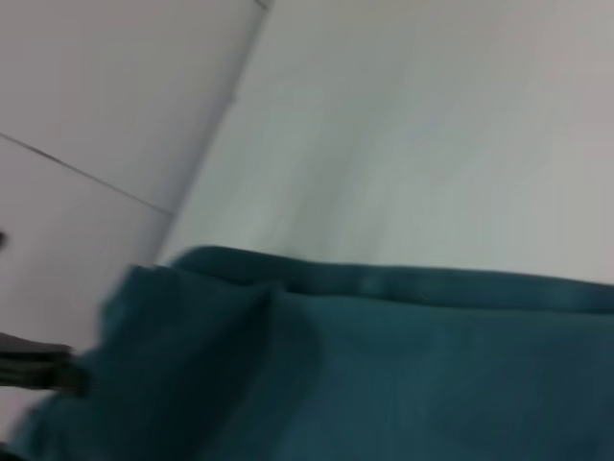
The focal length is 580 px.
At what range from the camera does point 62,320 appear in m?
0.950

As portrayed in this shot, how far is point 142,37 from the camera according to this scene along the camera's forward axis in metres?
0.955

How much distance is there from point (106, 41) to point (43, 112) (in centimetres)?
14.9

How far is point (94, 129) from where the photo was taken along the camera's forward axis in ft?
3.072

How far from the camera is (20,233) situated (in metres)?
0.902

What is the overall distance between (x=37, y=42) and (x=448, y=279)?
78.4cm

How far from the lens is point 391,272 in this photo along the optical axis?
1.334 feet

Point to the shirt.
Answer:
(403, 375)

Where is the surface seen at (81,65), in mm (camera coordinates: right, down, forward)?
(-359, -261, 915)

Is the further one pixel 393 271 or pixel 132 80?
pixel 132 80

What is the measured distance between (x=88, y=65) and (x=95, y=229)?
0.259 meters

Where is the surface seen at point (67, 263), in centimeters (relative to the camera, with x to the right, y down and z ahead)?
(-39.3, 4.9, 94.4)

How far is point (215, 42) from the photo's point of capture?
1.017 metres

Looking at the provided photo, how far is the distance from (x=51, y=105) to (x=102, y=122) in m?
0.077

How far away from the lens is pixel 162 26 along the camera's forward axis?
3.177 feet

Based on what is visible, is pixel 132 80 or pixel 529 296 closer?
pixel 529 296

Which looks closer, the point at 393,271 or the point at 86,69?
the point at 393,271

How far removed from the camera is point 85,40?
914mm
